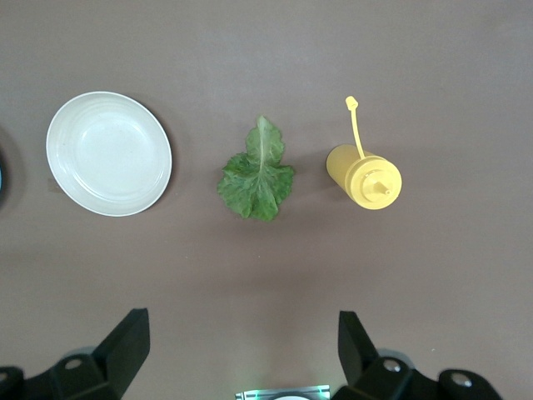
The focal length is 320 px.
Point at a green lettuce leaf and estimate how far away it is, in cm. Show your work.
Position in the image: (257, 174)
Edge pixels: (235, 213), (283, 142)
Size in the image = sqrt((283 - 235)^2 + (213 - 142)^2) = 86 px
Real size: about 14.4 cm
Depth = focal length * real size / size in the image = 320 * 14.4 / 86 = 53.6 cm
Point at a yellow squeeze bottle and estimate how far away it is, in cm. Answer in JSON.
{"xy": [366, 176], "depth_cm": 37.3}
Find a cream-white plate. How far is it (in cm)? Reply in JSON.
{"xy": [108, 152], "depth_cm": 52.8}
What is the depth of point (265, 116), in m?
0.518
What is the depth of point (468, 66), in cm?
49.6
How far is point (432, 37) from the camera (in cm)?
48.4
